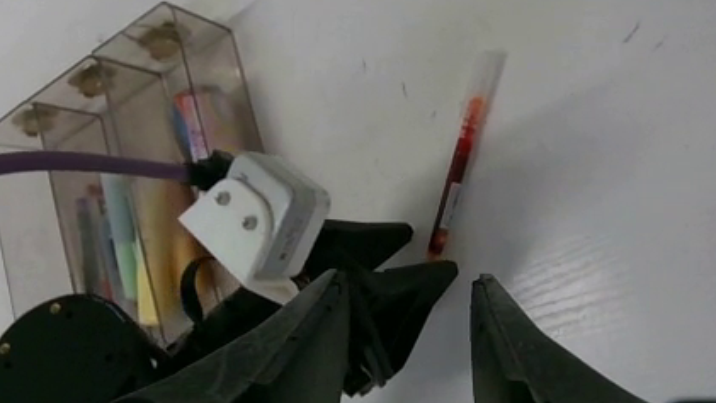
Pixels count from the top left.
Counting only the direction the gripper points, the thin red pen is ahead of the jaw tips by 9.8in.
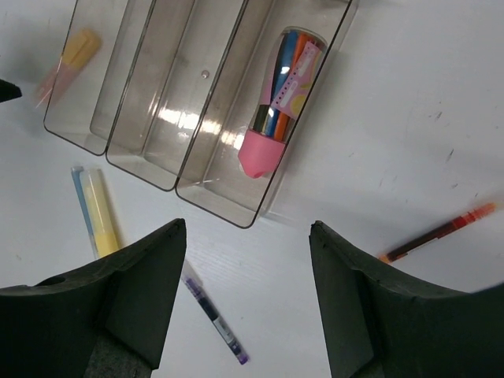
Counting only the direction the gripper points, the blue pen near (291,38) is ahead of the jaw tips by 7.1in.
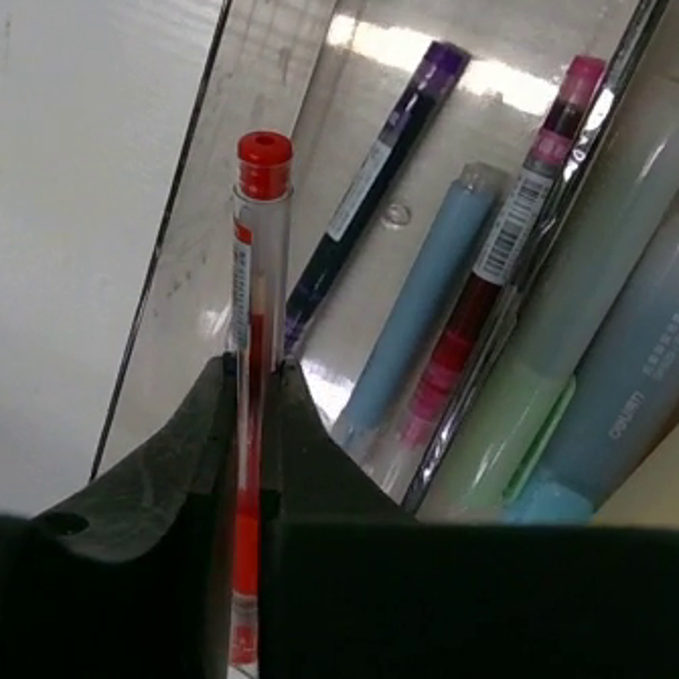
Counting only the direction the gripper points, the pale blue pen near (453,240) is ahead of the jaw tips by 2.4in.
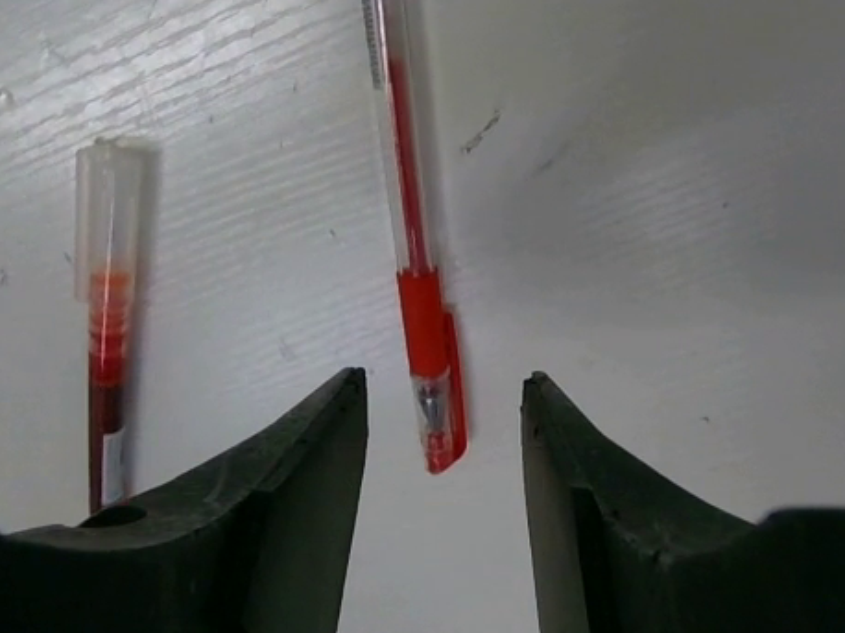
Counting only the direction the gripper points, the pink-red pen near (430,336) is ahead of the jaw tips by 1.2in.
